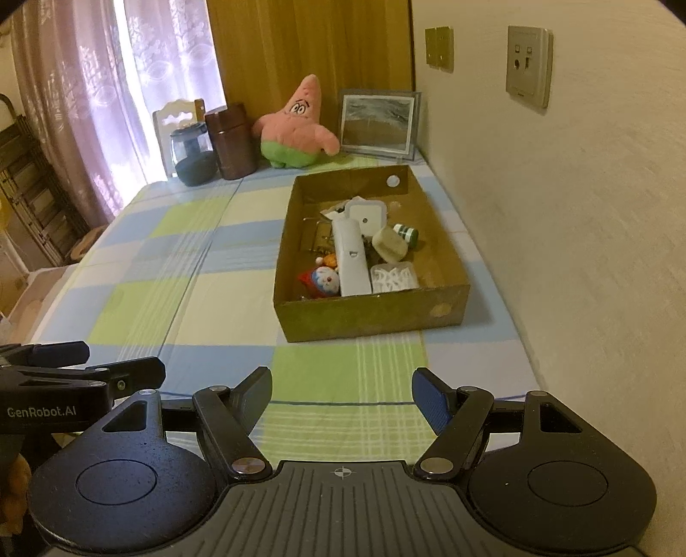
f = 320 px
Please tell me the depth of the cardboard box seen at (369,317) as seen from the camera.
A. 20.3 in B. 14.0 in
B
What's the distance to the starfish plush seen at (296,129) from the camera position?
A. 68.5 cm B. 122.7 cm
A
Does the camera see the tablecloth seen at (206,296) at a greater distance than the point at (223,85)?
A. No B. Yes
A
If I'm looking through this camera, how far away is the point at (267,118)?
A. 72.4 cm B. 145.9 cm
A
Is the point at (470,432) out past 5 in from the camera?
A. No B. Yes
A
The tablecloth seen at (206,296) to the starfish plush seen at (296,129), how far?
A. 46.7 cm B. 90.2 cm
A
